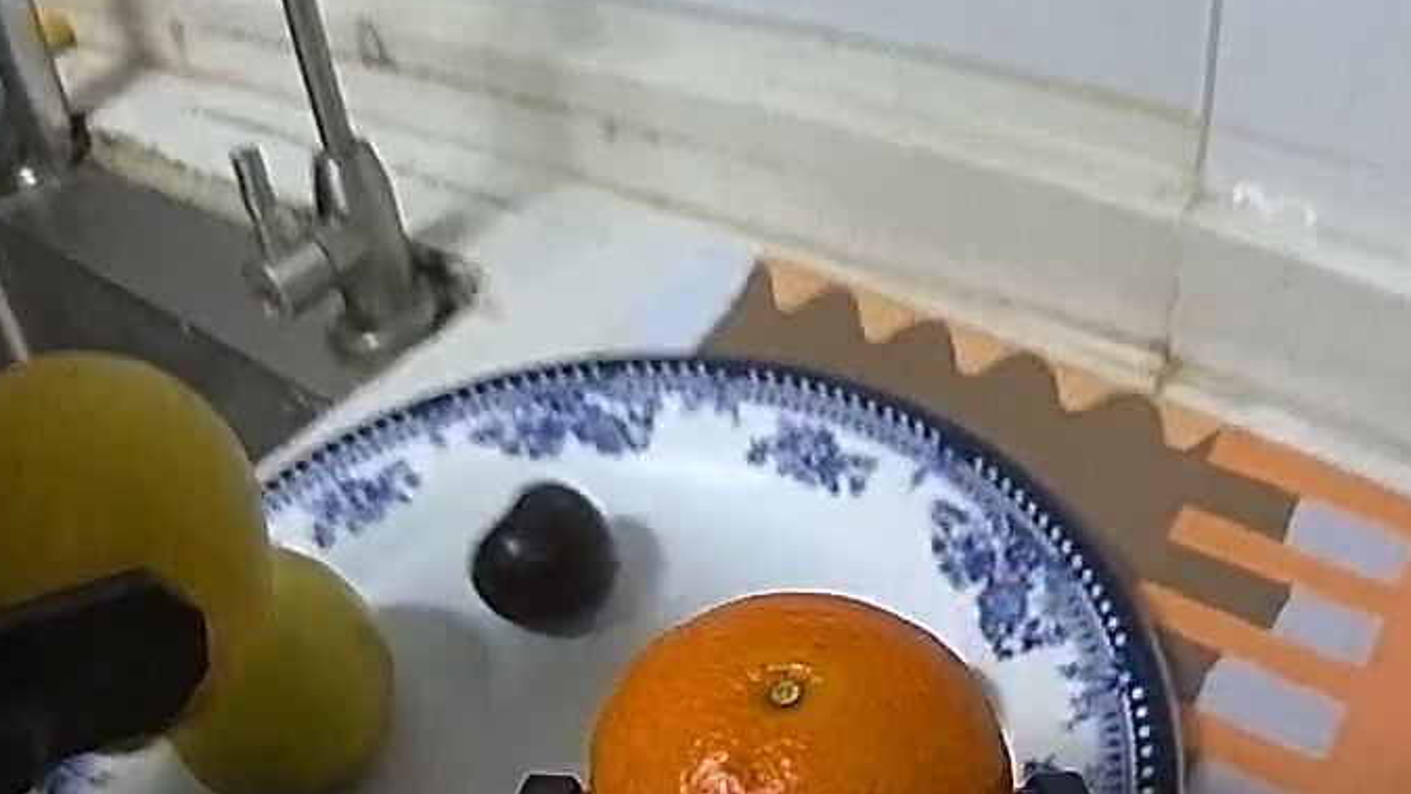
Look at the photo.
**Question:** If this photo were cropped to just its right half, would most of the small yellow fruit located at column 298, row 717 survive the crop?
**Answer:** No.

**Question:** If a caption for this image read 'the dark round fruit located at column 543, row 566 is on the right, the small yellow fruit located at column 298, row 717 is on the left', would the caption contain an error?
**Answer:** No.

